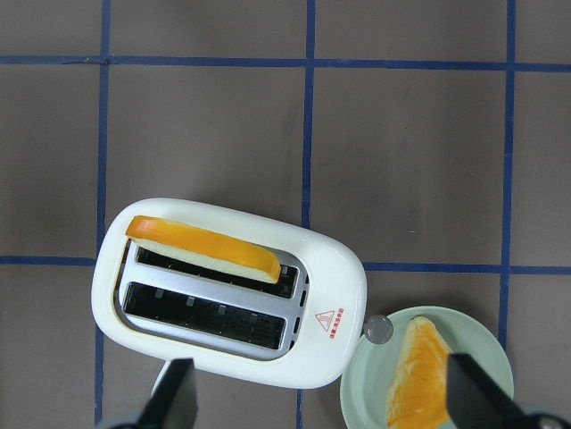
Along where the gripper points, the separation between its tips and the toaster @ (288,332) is 171 mm.
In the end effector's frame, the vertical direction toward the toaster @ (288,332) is down.
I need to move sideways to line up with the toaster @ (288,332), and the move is 12 mm to the left.
